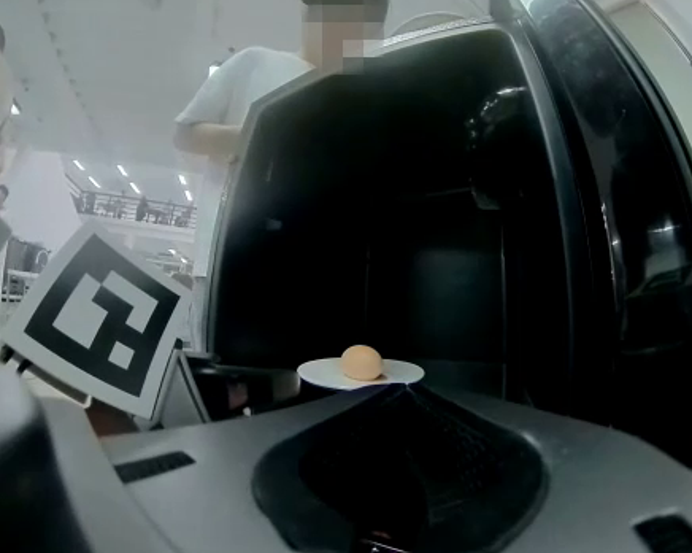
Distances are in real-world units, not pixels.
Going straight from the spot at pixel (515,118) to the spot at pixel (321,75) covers 21.6cm.
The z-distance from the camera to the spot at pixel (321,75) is 23.2cm.
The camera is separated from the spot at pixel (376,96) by 23.9cm.
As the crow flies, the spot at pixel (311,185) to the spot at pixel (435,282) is 27.1cm.
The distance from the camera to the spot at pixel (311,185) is 37.2cm.
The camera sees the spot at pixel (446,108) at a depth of 23.2cm.
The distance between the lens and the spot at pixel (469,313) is 37.6cm.
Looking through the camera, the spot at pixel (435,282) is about 41.6cm away.
